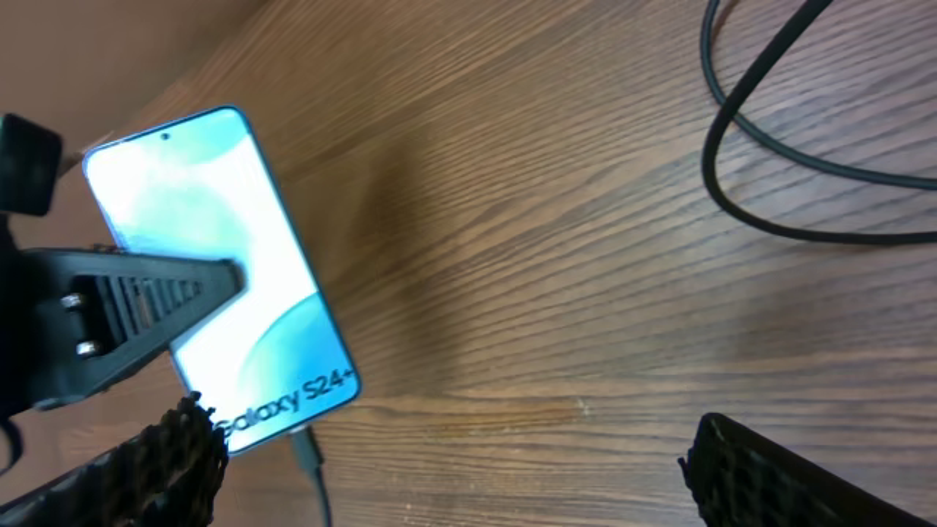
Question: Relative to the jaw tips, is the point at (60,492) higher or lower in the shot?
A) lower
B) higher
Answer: A) lower

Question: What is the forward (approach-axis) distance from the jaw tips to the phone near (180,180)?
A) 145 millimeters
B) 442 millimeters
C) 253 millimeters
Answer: A) 145 millimeters

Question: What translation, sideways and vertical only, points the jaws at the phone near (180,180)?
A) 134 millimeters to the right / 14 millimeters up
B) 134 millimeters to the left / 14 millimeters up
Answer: B) 134 millimeters to the left / 14 millimeters up

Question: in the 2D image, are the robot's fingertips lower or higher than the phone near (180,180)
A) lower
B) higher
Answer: A) lower

